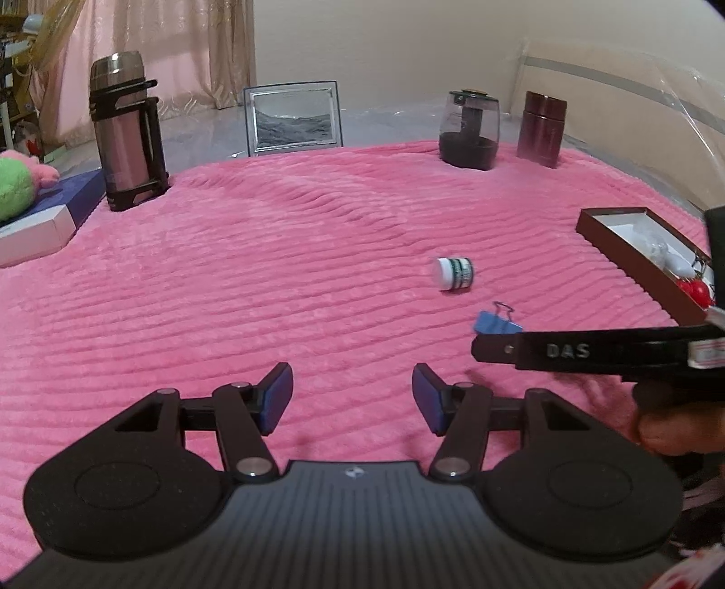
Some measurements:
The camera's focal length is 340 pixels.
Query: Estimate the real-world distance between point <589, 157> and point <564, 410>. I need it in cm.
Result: 110.9
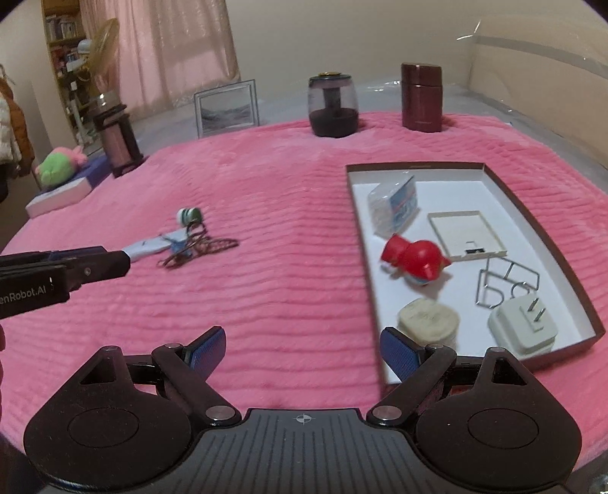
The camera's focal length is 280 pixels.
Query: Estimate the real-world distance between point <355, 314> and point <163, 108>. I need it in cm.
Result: 237.2
